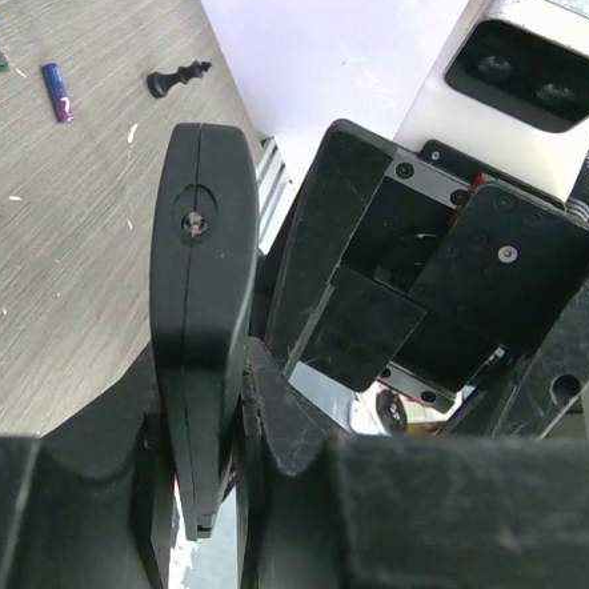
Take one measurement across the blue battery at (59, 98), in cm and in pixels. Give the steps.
True size ~ 4.3 cm
Edge pixels: (48, 65), (67, 121)
Apparent size = sqrt((67 - 48)**2 + (121 - 65)**2) = 59 px
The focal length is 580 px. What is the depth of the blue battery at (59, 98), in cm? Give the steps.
Depth = focal length * true size / apparent size = 580 * 4.3 / 59 = 42.3 cm
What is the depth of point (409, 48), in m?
0.70
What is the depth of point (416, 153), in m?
0.19
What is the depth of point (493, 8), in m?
0.15
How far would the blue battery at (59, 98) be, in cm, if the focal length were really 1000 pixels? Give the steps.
Depth = focal length * true size / apparent size = 1000 * 4.3 / 59 = 72.9 cm
